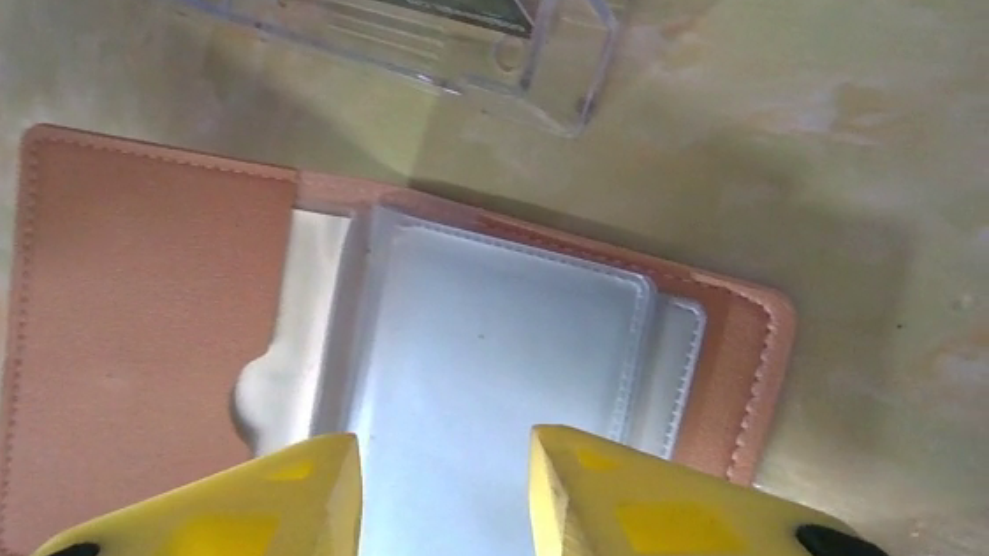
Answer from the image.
For alignment with the wallet @ (153, 245), what lateral step should the arm take in millimeters?
64mm left
